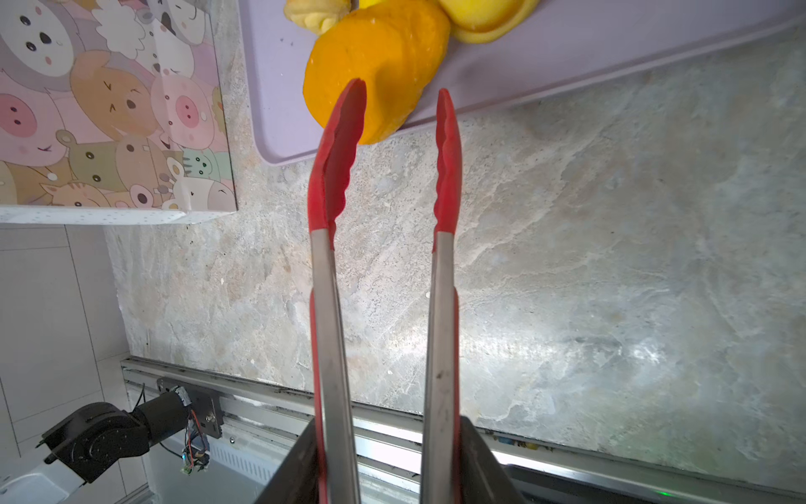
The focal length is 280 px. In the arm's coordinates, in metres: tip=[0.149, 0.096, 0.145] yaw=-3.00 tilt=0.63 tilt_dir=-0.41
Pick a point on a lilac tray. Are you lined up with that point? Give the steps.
Lilac tray: at (583, 43)
Spot straight below the gripper: (384, 434)
Error right in the image ≈ 0.049 m
Error up in the image ≈ 0.158 m
Image right, in the arm's axes = (cos(yaw), sin(yaw)) = (cos(-3.00), sin(-3.00)) = (-0.990, -0.141)
Image up, in the arm's axes = (-sin(yaw), cos(yaw)) = (0.141, -0.990)
Move = error right × image right + error up × image up = 0.049 × (-0.990, -0.141) + 0.158 × (0.141, -0.990) = (-0.026, -0.163) m
Target = tip + move = (0.149, 0.096) + (-0.026, -0.163) = (0.123, -0.067) m
Length of the move = √((-0.026)² + (-0.163)²) = 0.165 m
Lined up (within 0.02 m)? 0.165 ≥ 0.02, so no
